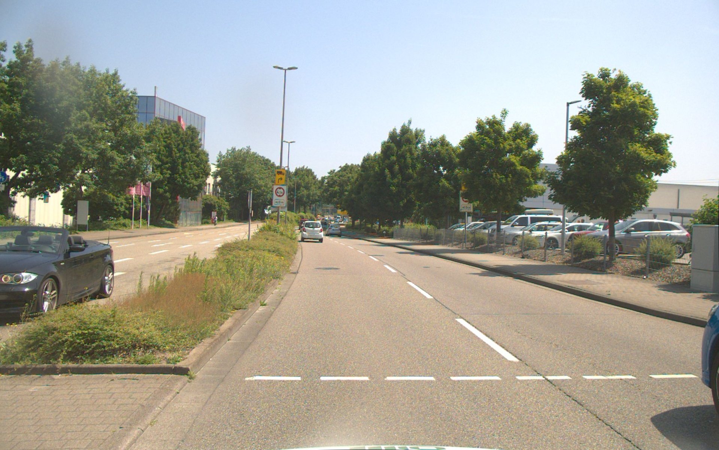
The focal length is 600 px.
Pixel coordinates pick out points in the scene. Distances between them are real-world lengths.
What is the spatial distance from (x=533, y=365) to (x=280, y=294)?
7158 mm

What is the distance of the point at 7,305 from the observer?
8529 mm

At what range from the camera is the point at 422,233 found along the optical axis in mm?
48510

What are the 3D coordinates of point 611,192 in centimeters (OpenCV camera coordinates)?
(787, -89, 1933)

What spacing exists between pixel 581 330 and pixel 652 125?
14.4 m

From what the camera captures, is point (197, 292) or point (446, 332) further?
point (197, 292)

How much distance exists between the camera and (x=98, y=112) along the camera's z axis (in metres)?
50.8

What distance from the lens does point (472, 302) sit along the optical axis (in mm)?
12125

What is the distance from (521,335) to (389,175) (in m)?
55.3

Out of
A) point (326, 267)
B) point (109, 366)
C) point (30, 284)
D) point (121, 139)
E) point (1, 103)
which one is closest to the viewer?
point (109, 366)

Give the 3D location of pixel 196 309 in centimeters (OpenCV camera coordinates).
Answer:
(-222, 110, 794)

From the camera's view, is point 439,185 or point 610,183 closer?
point 610,183

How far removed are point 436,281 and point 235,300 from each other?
798 centimetres

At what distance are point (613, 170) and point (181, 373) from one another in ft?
55.3

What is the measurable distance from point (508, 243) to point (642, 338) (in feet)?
67.2

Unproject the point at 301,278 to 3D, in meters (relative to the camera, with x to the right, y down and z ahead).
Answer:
(-1.76, 1.48, 16.61)

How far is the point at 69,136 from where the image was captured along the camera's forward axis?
40396mm

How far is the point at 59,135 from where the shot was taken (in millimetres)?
38709

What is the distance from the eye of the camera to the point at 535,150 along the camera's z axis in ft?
106

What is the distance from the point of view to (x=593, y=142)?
20.8 metres

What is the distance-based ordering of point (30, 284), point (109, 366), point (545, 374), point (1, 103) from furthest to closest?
point (1, 103), point (30, 284), point (545, 374), point (109, 366)

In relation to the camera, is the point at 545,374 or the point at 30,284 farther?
the point at 30,284

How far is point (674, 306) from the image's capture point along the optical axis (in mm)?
11219
